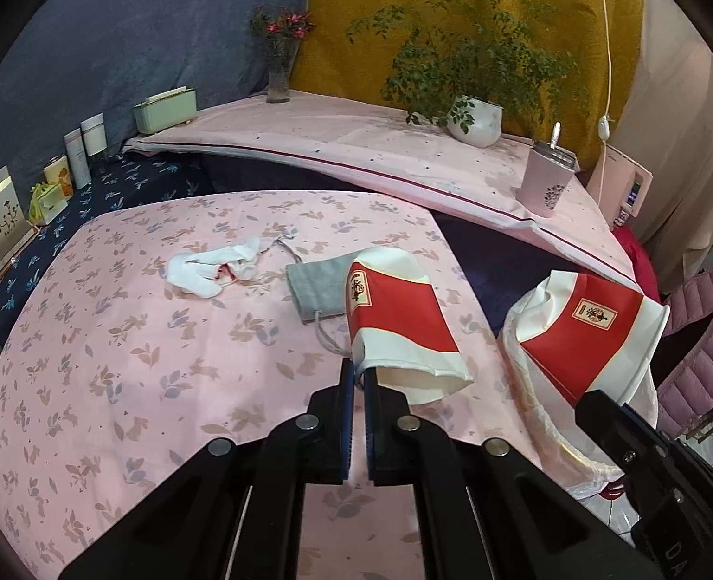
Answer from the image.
closest between the spot at (x=478, y=407) and the spot at (x=339, y=241)	the spot at (x=478, y=407)
the spot at (x=215, y=153) depth	51.8 cm
depth of the spot at (x=381, y=535)	13.3 cm
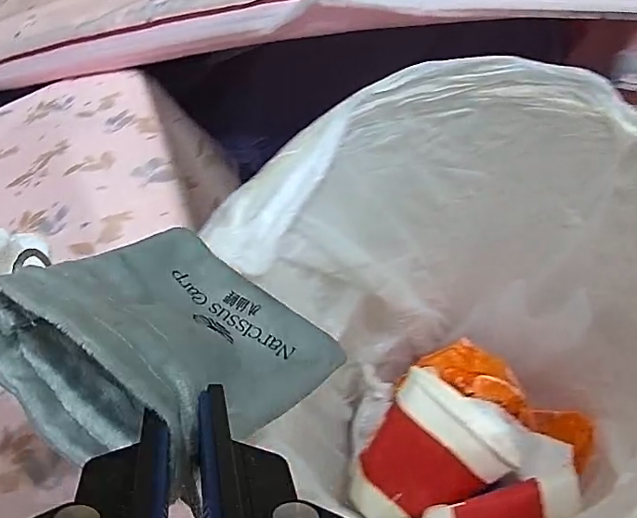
closest between the spot at (x=35, y=340) and the spot at (x=82, y=185)	the spot at (x=35, y=340)
the spot at (x=383, y=216) depth	33.7 cm
depth of the spot at (x=409, y=107)	29.9 cm
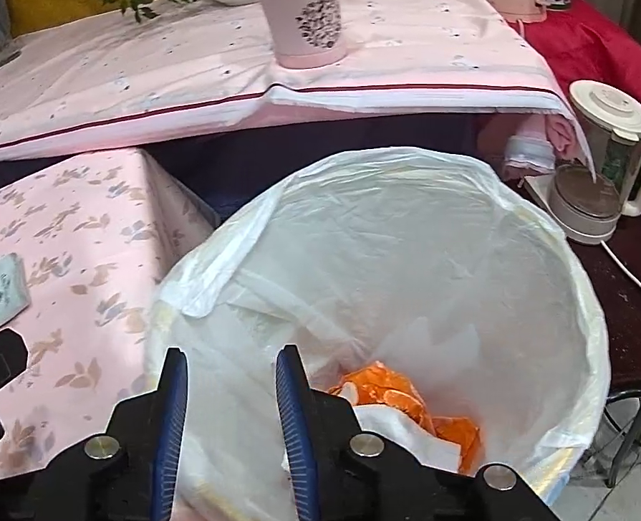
closest between the spot at (x=580, y=421) and the spot at (x=12, y=406)	the spot at (x=580, y=421)
the spot at (x=4, y=175) depth	48.0 cm
depth of the spot at (x=30, y=111)	44.9 cm
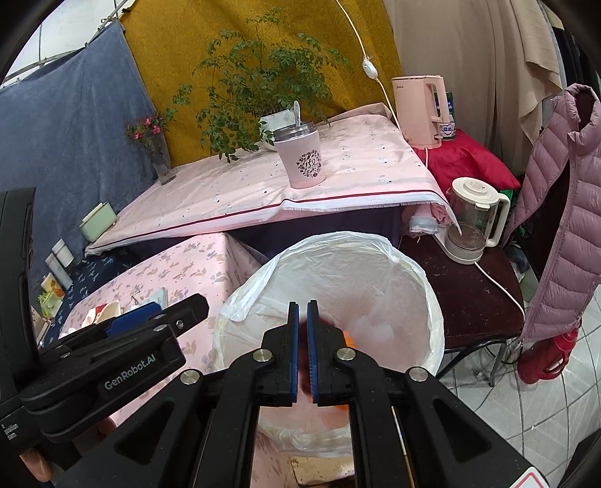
closest between the spot at (x=319, y=57) and the spot at (x=299, y=275)	the spot at (x=299, y=275)
the spot at (x=280, y=362) depth	7.8 cm
depth of the spot at (x=243, y=174)	64.5 cm
